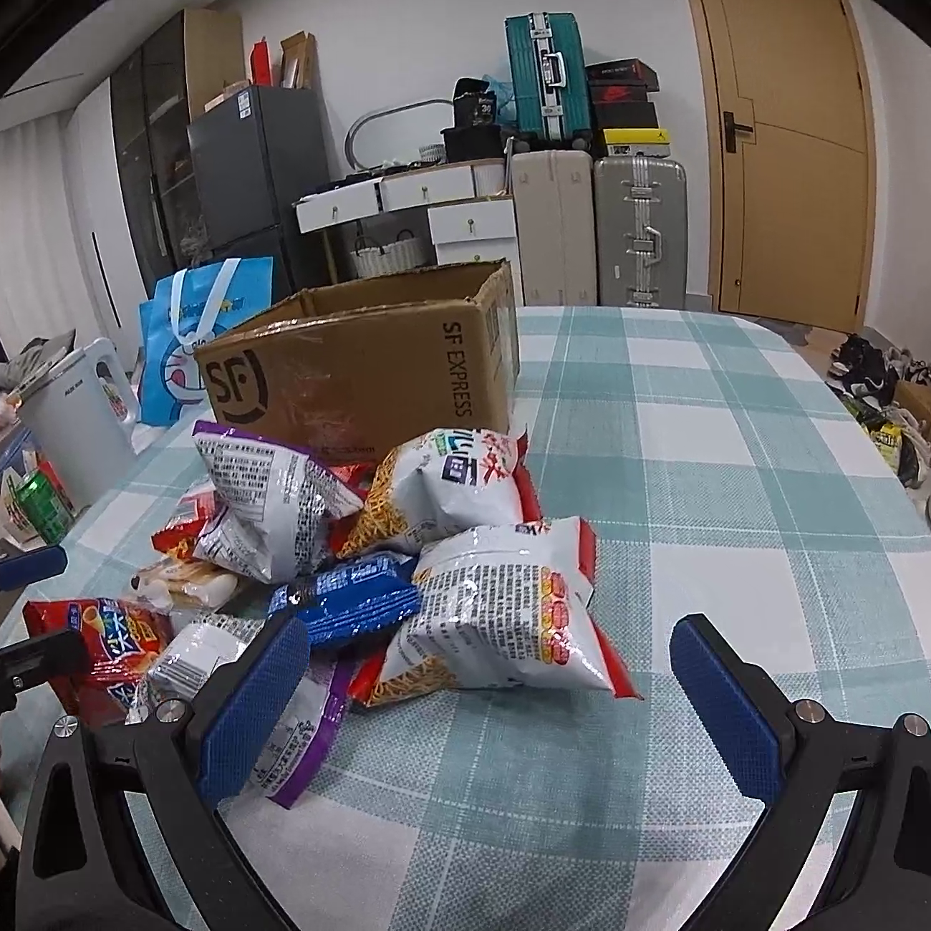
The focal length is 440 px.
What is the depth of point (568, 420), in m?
0.306
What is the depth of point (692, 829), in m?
0.104
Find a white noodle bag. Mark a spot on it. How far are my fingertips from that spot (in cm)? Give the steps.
Where the fingertips would meet: at (493, 617), depth ≈ 12.9 cm
White noodle bag: at (505, 609), depth ≈ 12.9 cm
Ahead = object depth - fingertip depth = 12.9 - 12.9 = 0.0 cm
Right of the fingertips ≈ 0.3 cm
Down from the fingertips ≈ -0.3 cm
Straight-line distance = √(ahead² + right² + down²) = √(0.0² + 0.3² + (-0.3)²) = 0.4 cm
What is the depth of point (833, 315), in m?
1.646
